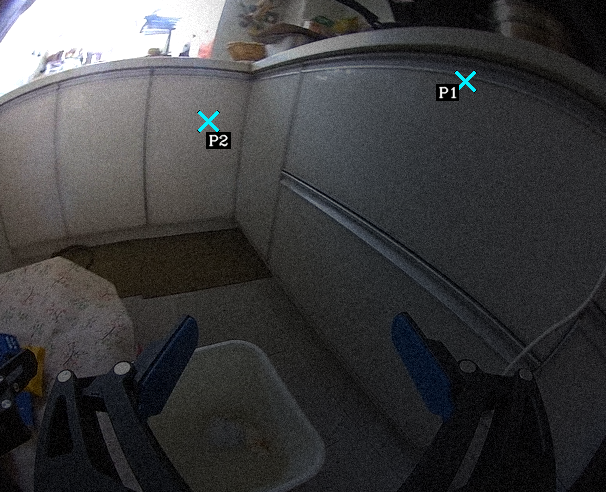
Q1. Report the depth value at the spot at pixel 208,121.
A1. about 79.1 cm

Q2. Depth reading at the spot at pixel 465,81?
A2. about 21.8 cm

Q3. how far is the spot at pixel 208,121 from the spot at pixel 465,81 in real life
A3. about 85.8 cm

